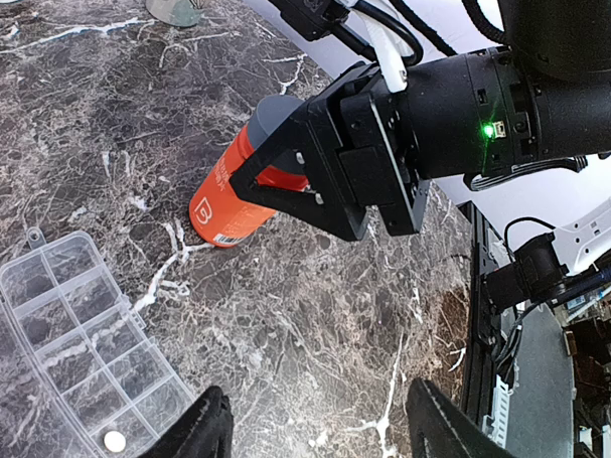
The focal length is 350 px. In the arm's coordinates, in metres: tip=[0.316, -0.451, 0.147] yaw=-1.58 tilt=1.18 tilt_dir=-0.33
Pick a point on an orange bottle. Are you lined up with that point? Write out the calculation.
Orange bottle: at (222, 218)
Where the gripper would land, going straight down: (189, 414)
Offset right in the image ≈ -0.007 m, ignoring height (the point only appears right of the landing spot because of the viewpoint)
Offset up in the image ≈ 0.122 m
Image right, in the arm's axes = (cos(yaw), sin(yaw)) = (cos(-1.58), sin(-1.58)) = (-0.009, -1.000)
Image up, in the arm's axes = (-sin(yaw), cos(yaw)) = (1.000, -0.009)
Move = offset right · image right + offset up · image up = -0.007 · (-0.009, -1.000) + 0.122 · (1.000, -0.009) = (0.122, 0.006) m
Goal = tip + move = (0.316, -0.451) + (0.122, 0.006) = (0.438, -0.445) m
Distance to move = √(0.122² + 0.006²) = 0.122 m
Lined up (within 0.02 m)? 0.122 ≥ 0.02, so no
